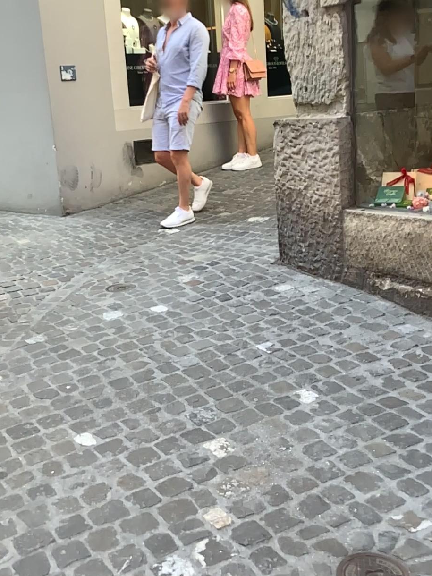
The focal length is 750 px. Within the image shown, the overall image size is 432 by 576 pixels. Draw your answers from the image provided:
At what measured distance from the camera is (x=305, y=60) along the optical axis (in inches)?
154

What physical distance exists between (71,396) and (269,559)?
122 cm

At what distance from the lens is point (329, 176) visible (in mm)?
3906

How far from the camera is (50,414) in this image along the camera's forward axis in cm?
282

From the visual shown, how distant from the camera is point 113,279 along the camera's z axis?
439cm

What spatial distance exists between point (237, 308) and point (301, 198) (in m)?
0.75

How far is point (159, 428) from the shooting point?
2.68 meters

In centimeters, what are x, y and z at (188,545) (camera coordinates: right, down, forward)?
(-8, 70, 207)

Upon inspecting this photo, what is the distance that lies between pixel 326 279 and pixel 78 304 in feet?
4.38

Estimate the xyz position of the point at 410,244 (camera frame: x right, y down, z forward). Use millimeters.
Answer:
(920, -206, 3566)

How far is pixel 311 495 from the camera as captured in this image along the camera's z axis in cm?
227

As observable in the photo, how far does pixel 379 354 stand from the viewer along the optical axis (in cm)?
316

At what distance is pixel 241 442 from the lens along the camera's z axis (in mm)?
2569

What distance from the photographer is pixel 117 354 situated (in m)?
3.34

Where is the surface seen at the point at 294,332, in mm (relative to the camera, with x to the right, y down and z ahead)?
(354, 203, 3416)
